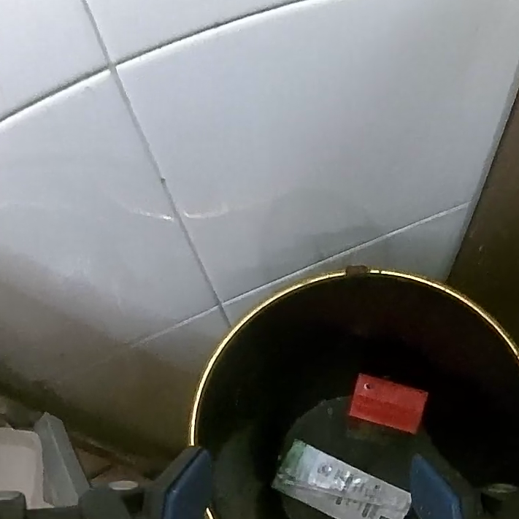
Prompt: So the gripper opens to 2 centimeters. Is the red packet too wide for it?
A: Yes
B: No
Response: A

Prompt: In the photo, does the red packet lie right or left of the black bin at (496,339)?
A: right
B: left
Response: B

